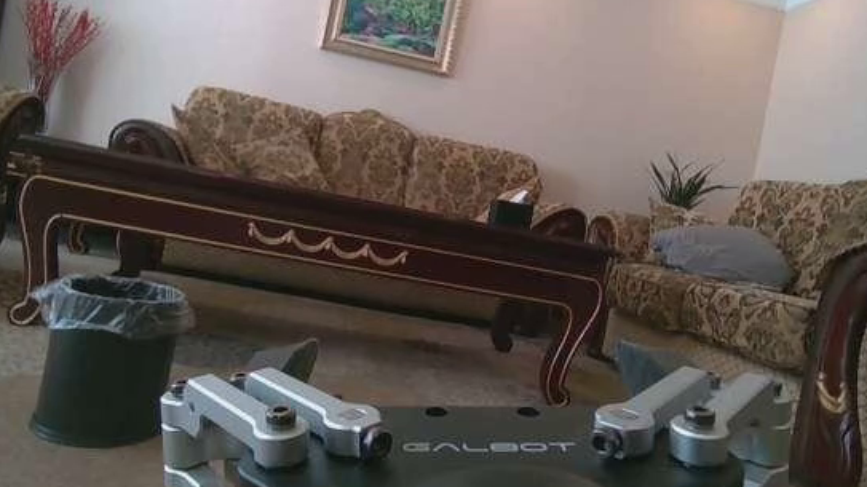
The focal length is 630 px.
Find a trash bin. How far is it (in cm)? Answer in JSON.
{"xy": [115, 328], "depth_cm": 107.3}
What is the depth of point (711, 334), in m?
1.933
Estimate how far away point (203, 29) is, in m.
3.706
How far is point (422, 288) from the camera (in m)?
2.880
